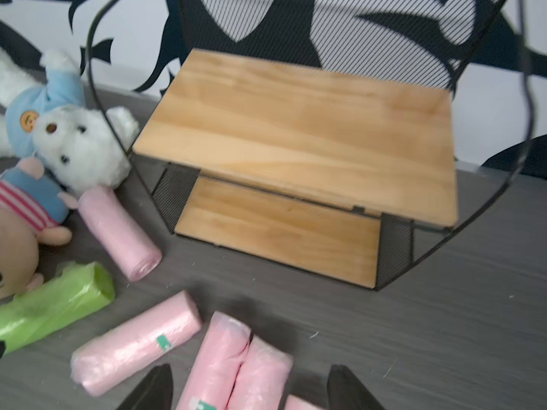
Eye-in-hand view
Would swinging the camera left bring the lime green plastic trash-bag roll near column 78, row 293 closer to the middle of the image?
yes
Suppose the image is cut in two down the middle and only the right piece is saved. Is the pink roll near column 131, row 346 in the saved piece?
no
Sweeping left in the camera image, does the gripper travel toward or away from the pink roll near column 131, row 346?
toward
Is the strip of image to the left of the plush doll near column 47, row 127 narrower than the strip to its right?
yes
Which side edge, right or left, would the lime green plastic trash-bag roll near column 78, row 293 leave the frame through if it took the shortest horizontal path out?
left
